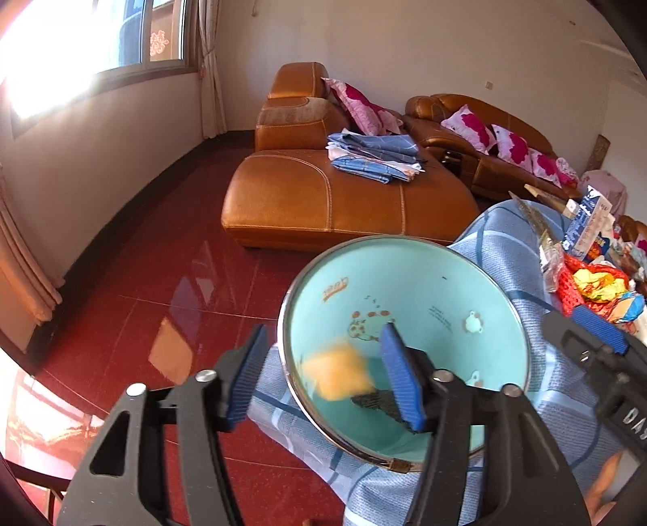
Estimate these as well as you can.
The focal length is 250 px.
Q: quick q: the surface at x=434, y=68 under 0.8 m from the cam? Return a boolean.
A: false
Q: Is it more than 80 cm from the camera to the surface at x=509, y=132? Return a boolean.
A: true
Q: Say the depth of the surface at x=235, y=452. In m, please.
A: 0.509 m
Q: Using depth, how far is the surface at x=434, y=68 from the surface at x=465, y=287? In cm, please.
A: 270.9 cm
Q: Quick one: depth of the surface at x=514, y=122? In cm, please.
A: 174.9 cm
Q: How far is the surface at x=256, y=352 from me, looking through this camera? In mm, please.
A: 95 mm
